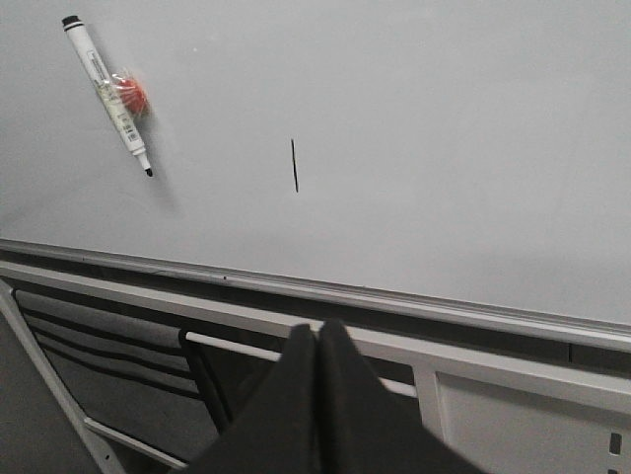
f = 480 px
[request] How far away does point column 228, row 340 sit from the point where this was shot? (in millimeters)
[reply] 555
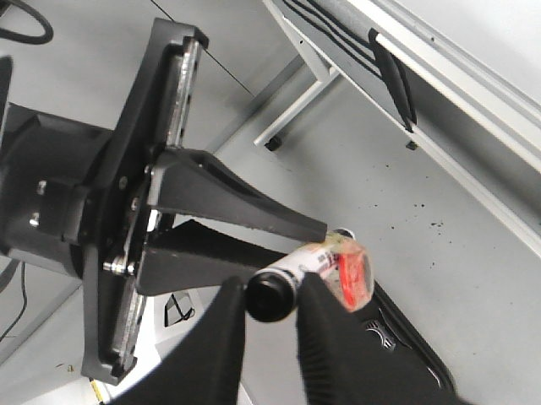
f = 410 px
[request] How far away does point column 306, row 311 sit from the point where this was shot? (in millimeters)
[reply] 105
